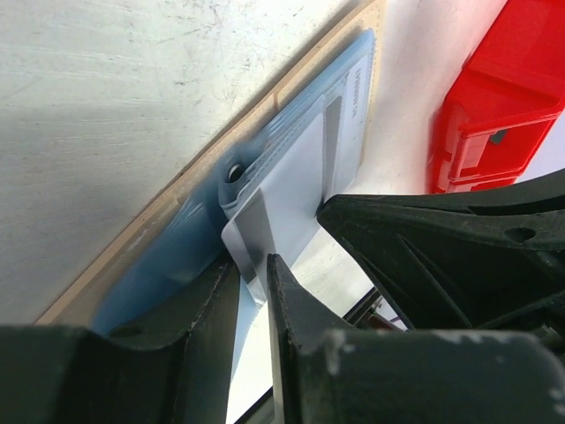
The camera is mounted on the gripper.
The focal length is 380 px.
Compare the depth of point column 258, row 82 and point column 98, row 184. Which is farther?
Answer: point column 258, row 82
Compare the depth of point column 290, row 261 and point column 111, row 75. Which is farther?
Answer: point column 290, row 261
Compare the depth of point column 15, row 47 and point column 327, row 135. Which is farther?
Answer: point column 327, row 135
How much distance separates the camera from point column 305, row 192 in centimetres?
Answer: 16
